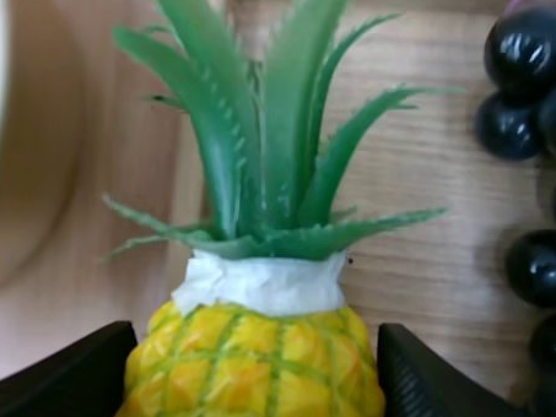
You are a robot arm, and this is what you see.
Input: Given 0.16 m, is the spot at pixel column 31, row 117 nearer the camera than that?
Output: Yes.
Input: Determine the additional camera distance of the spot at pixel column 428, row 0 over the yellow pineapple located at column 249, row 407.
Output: 0.052 m.
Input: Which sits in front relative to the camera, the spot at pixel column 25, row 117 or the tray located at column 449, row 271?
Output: The spot at pixel column 25, row 117.
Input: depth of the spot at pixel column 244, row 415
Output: 0.080 m.
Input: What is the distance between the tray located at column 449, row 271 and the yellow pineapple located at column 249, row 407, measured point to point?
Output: 0.081 m.
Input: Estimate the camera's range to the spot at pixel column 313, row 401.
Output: 0.084 m.
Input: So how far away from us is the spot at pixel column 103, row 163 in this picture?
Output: 0.162 m.
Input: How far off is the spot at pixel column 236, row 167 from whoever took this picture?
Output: 0.096 m.
